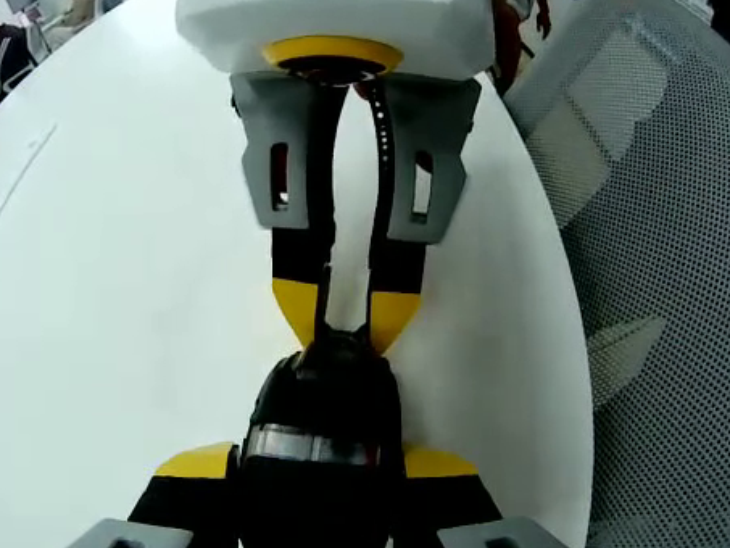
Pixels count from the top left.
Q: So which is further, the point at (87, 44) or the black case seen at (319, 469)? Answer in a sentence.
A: My answer is the point at (87, 44).
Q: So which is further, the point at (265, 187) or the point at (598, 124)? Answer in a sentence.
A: My answer is the point at (598, 124).
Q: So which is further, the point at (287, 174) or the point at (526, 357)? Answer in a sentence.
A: My answer is the point at (526, 357).
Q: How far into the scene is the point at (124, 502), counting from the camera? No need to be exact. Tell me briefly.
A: Depth: 13 cm.
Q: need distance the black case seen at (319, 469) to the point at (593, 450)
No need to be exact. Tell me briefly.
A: Somewhere around 16 cm.
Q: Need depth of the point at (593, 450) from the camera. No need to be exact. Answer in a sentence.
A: I'd say 14 cm.
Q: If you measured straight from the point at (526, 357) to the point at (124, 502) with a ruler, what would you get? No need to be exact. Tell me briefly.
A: Roughly 24 cm in a straight line.
